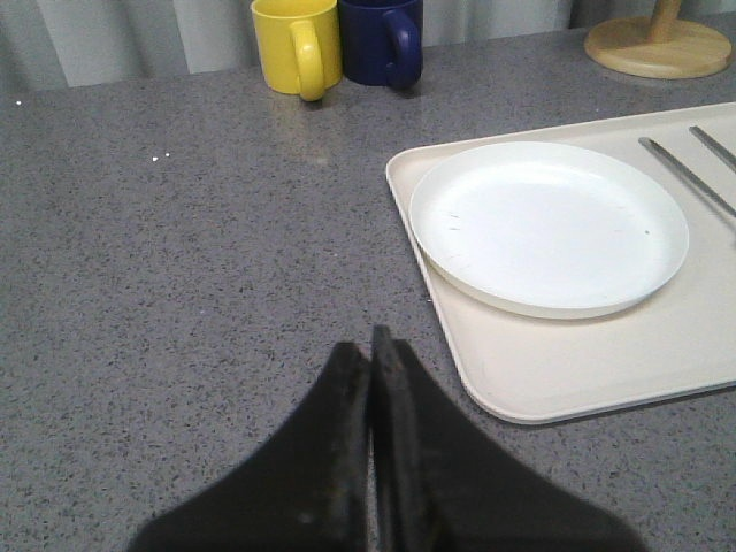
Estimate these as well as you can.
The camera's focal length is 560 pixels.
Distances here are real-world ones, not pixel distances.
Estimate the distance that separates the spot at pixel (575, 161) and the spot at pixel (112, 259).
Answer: approximately 14.2 inches
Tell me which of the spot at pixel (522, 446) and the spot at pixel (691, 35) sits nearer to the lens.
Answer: the spot at pixel (522, 446)
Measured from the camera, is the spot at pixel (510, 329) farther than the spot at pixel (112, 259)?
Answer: nope
